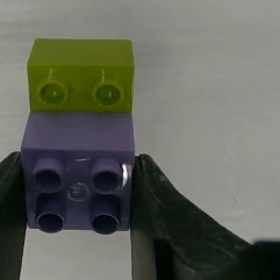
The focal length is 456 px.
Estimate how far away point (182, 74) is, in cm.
21.7
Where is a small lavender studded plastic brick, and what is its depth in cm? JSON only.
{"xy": [78, 189], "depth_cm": 12.7}
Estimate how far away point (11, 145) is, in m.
0.221
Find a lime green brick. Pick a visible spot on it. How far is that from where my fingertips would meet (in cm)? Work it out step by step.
Where the fingertips would meet: at (74, 164), depth ≈ 14.9 cm
Lime green brick: at (81, 74), depth ≈ 13.2 cm
Forward = object depth − fingertip depth = 13.2 − 14.9 = -1.7 cm
Right of the fingertips ≈ 0.3 cm
Down from the fingertips ≈ -2.8 cm
Straight-line distance = √(forward² + right² + down²) = √((-1.7)² + 0.3² + (-2.8)²) = 3.3 cm
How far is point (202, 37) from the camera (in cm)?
21.2
